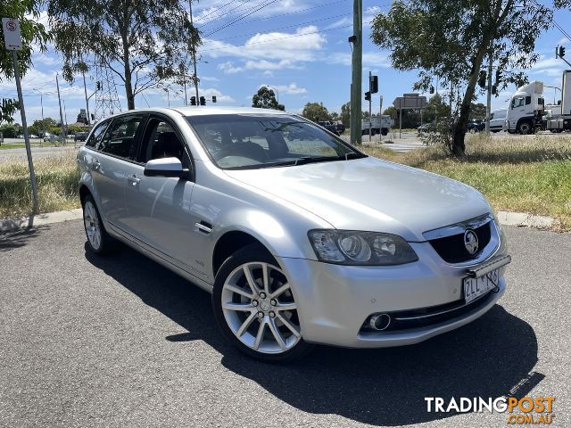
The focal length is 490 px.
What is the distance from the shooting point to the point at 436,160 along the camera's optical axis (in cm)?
1298

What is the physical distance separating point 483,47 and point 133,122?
11.1m

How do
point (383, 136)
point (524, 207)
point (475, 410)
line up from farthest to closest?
point (383, 136) > point (524, 207) > point (475, 410)

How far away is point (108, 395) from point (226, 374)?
66 cm

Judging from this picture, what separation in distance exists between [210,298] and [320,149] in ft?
5.23

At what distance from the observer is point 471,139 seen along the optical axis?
18.4 m

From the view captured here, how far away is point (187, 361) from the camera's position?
3.06 metres

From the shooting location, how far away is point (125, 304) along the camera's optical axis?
401 cm

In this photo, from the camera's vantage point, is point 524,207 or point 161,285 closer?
point 161,285

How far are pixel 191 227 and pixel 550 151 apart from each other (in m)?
12.6

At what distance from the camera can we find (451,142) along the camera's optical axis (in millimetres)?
14414

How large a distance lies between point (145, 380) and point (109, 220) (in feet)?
7.58

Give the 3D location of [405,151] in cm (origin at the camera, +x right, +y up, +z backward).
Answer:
(503, 264, -2042)

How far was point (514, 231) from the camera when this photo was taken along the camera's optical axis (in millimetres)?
5910

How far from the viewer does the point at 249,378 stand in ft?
9.33

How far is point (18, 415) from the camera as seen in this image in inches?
100

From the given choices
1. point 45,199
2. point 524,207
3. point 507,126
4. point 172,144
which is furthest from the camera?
point 507,126

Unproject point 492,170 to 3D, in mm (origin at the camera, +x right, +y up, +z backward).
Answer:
(4190, 878, -9883)

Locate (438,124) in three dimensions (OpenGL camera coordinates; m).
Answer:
(4.44, 2.60, -14.15)

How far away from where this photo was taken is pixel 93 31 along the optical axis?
473 inches

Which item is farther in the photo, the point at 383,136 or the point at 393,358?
the point at 383,136

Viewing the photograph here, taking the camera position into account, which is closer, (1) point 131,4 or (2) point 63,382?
(2) point 63,382

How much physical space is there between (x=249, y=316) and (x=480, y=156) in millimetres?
12050
